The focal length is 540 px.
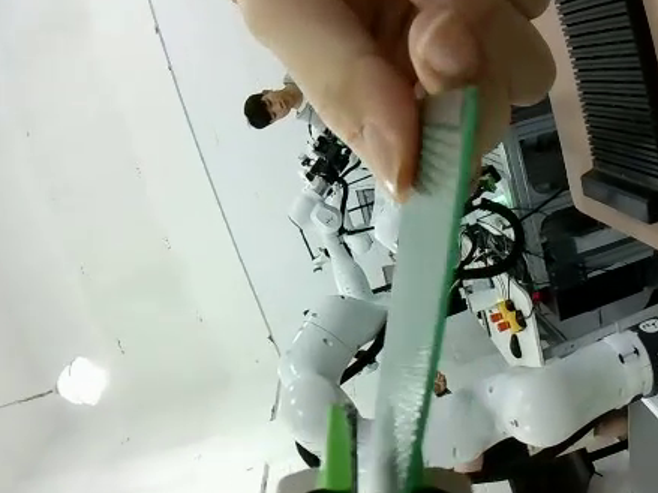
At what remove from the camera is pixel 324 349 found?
86.9 cm

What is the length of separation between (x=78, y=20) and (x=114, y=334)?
3.16 m

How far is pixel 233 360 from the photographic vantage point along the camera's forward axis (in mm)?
5577

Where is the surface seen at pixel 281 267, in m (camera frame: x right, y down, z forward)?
(-0.477, 0.205, 5.356)

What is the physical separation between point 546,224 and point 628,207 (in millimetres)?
1470

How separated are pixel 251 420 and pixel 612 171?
4546 mm

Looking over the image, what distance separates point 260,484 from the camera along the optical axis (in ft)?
12.51

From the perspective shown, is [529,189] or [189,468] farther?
[189,468]

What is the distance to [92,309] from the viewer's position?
5175 mm

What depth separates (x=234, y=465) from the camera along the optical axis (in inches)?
162.45

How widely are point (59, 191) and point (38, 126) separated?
25.98 inches

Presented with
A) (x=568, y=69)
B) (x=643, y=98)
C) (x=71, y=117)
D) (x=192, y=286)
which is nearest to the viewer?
(x=643, y=98)

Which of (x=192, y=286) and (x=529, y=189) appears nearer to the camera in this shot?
(x=529, y=189)

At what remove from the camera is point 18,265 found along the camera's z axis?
490.2cm

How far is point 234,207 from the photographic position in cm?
509.7

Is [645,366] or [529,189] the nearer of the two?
[645,366]

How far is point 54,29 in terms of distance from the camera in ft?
14.08

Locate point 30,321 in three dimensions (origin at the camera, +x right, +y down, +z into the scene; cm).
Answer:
(-318.1, 74.4, 511.9)

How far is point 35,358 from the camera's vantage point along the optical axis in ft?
17.26

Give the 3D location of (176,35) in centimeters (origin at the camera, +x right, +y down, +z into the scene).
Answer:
(-137.9, -191.1, 450.0)

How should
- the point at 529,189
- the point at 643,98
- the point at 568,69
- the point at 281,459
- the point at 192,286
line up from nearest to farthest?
the point at 643,98, the point at 568,69, the point at 529,189, the point at 281,459, the point at 192,286

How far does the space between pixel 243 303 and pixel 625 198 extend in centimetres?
500.9

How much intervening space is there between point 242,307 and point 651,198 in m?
5.07
